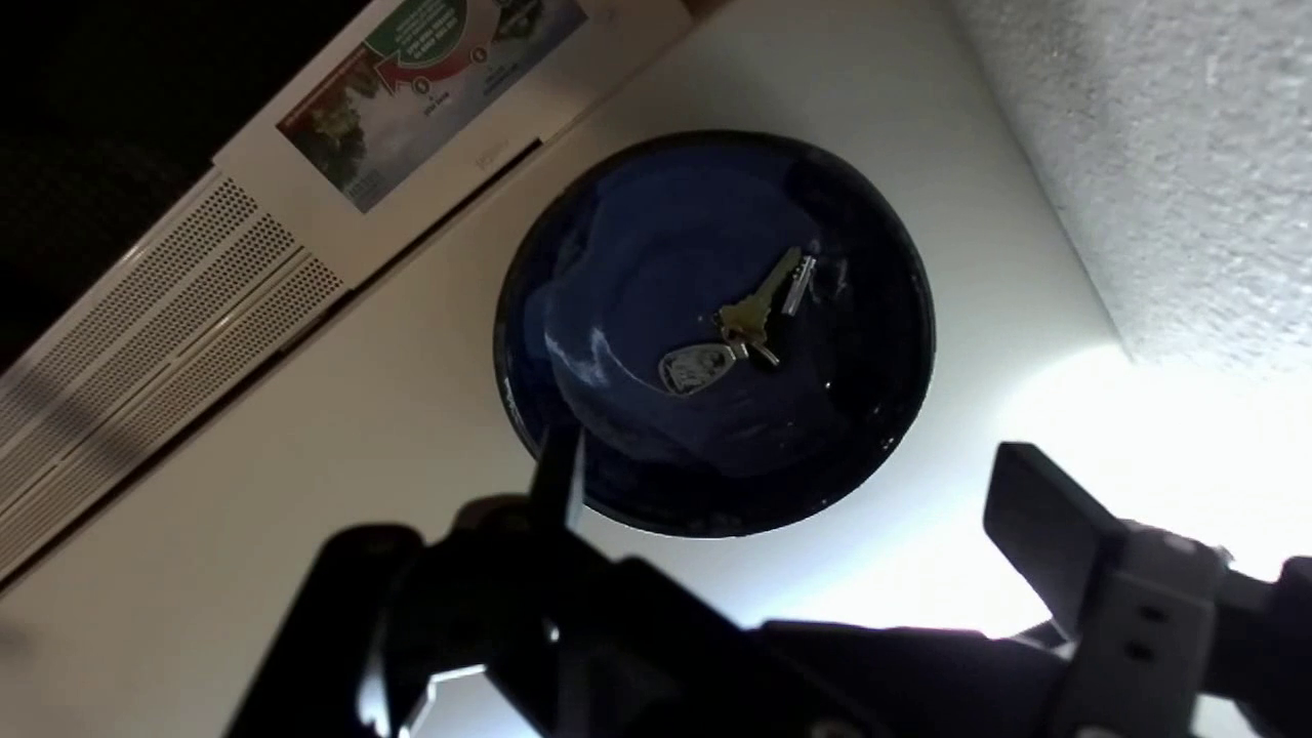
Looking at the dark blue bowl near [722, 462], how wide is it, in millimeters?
Edge to edge, the dark blue bowl near [722, 462] spans 183 millimeters.
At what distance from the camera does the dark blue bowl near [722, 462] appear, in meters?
The camera sees the dark blue bowl near [722, 462] at a depth of 0.390 meters.
